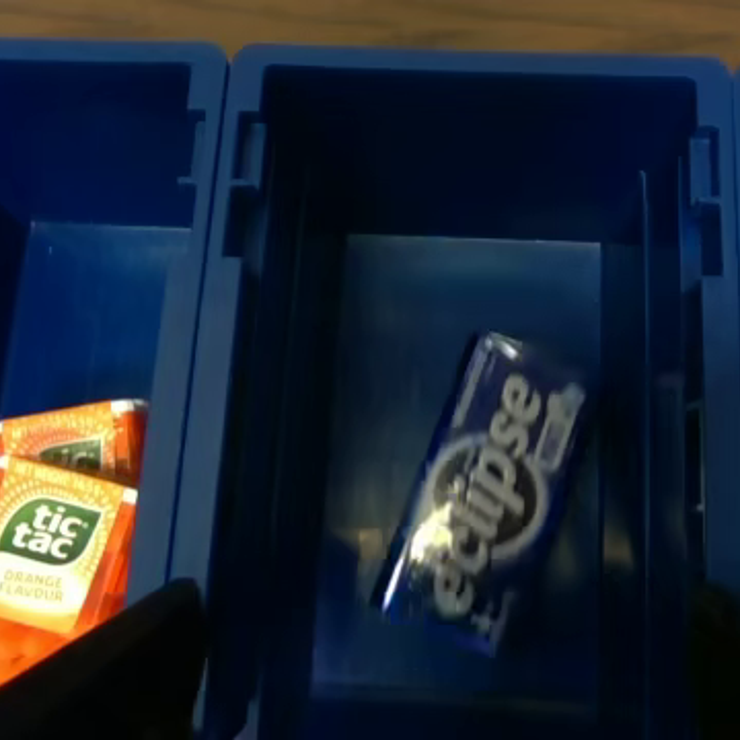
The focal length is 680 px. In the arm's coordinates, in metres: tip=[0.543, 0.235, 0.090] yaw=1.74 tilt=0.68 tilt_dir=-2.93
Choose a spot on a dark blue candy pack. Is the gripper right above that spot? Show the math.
Dark blue candy pack: at (488, 494)
Going straight down, the gripper lands at: (463, 551)
Gap right in the image ≈ 0.005 m
Gap up in the image ≈ 0.014 m
Image right, in the arm's axes = (cos(yaw), sin(yaw)) = (cos(1.74), sin(1.74)) = (-0.168, 0.986)
Image up, in the arm's axes = (-sin(yaw), cos(yaw)) = (-0.986, -0.168)
Move = gap right × image right + gap up × image up = 0.005 × (-0.168, 0.986) + 0.014 × (-0.986, -0.168) = (-0.015, 0.003) m
Goal = tip + move = (0.543, 0.235) + (-0.015, 0.003) = (0.528, 0.238) m
Length of the move = √((-0.015)² + 0.003²) = 0.015 m
Lined up (within 0.02 m)? 0.015 < 0.02, so yes
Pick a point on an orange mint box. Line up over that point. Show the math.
Orange mint box: at (35, 556)
Going straight down, the gripper lands at: (463, 551)
Gap right in the image ≈ -0.097 m
Gap up in the image ≈ -0.003 m
Image right, in the arm's axes = (cos(yaw), sin(yaw)) = (cos(1.74), sin(1.74)) = (-0.168, 0.986)
Image up, in the arm's axes = (-sin(yaw), cos(yaw)) = (-0.986, -0.168)
Move = gap right × image right + gap up × image up = -0.097 × (-0.168, 0.986) + (-0.003) × (-0.986, -0.168) = (0.019, -0.095) m
Goal = tip + move = (0.543, 0.235) + (0.019, -0.095) = (0.562, 0.140) m
Length of the move = √(0.019² + (-0.095)²) = 0.097 m
Already lined up (within 0.02 m)? 0.097 ≥ 0.02, so no
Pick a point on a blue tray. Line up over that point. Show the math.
Blue tray: at (467, 72)
Going straight down, the gripper lands at: (463, 551)
Gap right in the image ≈ -0.001 m
Gap up in the image ≈ 0.096 m
Image right, in the arm's axes = (cos(yaw), sin(yaw)) = (cos(1.74), sin(1.74)) = (-0.168, 0.986)
Image up, in the arm's axes = (-sin(yaw), cos(yaw)) = (-0.986, -0.168)
Move = gap right × image right + gap up × image up = -0.001 × (-0.168, 0.986) + 0.096 × (-0.986, -0.168) = (-0.094, -0.017) m
Goal = tip + move = (0.543, 0.235) + (-0.094, -0.017) = (0.449, 0.218) m
Length of the move = √((-0.094)² + (-0.017)²) = 0.096 m
Already lined up (within 0.02 m)? 0.096 ≥ 0.02, so no
